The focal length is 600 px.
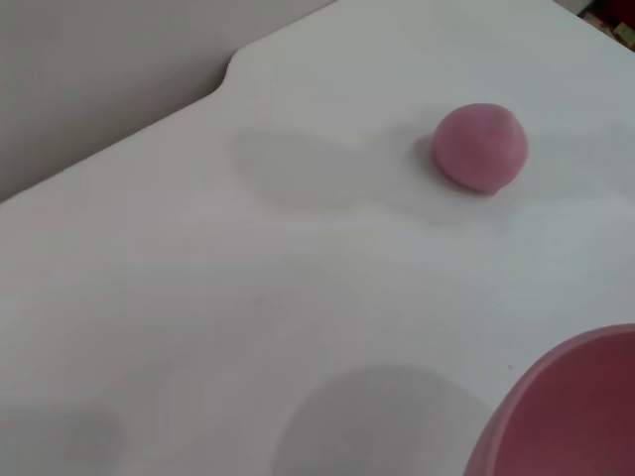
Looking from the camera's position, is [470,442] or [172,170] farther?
[172,170]

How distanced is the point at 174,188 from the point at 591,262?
29.1cm

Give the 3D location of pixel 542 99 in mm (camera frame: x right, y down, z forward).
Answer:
(205, -125, 541)

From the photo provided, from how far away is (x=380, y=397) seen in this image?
0.32 m

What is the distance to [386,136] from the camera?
453mm

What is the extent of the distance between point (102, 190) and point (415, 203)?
203mm

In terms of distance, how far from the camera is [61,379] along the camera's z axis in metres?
0.28

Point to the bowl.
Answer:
(566, 407)

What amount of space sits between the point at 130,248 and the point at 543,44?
470 millimetres

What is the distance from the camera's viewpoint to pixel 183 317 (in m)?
0.32

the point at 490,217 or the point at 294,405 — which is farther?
the point at 490,217

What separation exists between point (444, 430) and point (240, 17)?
31.4 centimetres

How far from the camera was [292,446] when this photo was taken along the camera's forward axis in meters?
0.29

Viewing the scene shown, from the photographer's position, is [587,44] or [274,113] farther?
[587,44]

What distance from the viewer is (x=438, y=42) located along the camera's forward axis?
55.3 centimetres

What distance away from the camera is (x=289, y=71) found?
1.534 feet

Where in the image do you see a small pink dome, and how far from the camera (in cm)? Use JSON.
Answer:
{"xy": [481, 146], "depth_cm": 41.5}

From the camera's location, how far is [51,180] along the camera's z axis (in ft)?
1.14

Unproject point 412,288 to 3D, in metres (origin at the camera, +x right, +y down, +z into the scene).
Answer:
(0.062, 0.029, 0.371)
